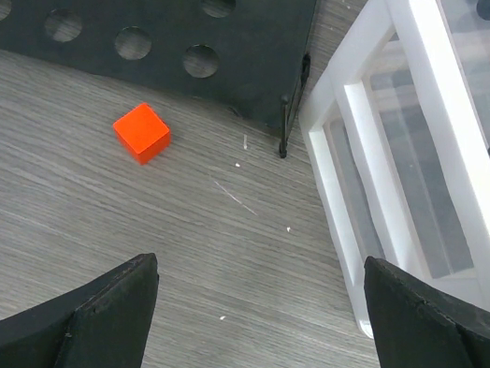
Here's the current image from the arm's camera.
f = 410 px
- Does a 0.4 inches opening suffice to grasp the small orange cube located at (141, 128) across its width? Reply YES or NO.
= NO.
